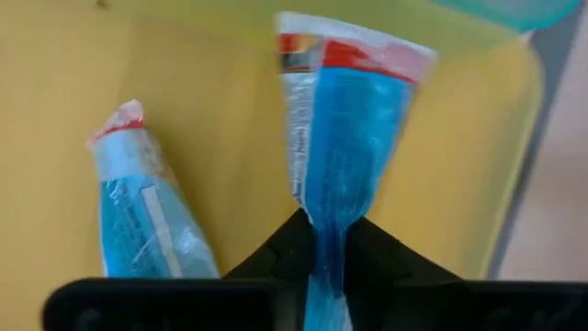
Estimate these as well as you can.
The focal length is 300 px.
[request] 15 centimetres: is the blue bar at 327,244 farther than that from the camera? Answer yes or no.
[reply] No.
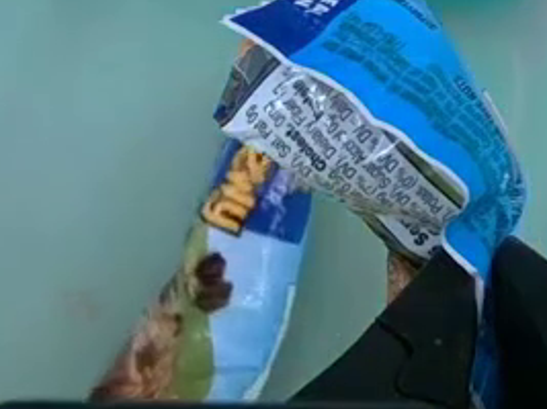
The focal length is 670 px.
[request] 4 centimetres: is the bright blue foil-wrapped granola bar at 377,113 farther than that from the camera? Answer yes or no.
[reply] Yes.
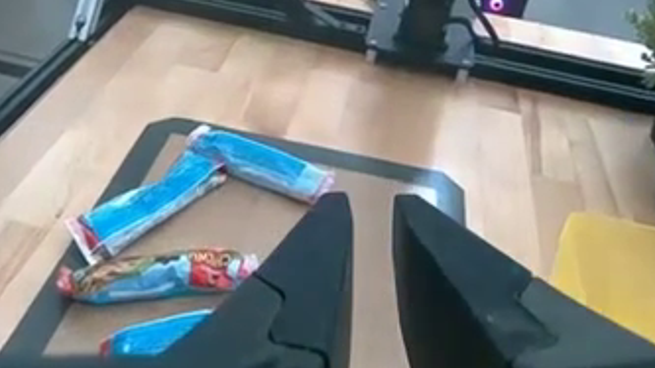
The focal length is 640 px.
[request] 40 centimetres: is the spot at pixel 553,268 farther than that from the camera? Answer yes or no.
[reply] Yes.
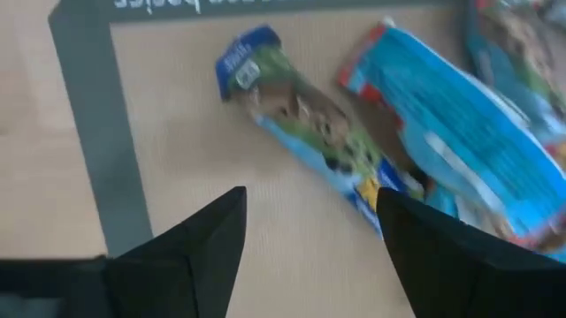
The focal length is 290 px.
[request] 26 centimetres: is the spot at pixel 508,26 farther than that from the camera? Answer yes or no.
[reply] No.
